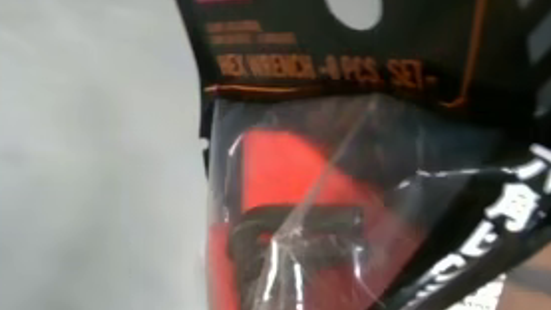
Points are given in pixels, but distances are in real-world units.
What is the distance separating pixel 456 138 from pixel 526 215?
0.065 feet

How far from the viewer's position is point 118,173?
235 mm

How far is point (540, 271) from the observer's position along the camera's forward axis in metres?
0.25

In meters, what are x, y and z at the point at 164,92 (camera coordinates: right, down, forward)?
(-0.041, -0.022, 0.239)

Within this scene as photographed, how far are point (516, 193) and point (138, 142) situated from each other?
0.15 meters

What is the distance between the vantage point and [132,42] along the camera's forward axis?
0.23 metres

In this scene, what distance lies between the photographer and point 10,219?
0.728ft

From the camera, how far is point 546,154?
12.4cm

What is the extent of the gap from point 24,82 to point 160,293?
9.3 centimetres

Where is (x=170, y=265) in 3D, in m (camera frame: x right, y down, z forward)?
(-0.041, 0.043, 0.248)

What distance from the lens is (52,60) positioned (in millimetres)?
221

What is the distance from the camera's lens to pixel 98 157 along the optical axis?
232mm

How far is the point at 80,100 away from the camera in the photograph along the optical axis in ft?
0.74

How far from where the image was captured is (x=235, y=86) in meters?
0.15

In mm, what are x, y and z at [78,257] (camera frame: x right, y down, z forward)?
(-73, 38, 234)
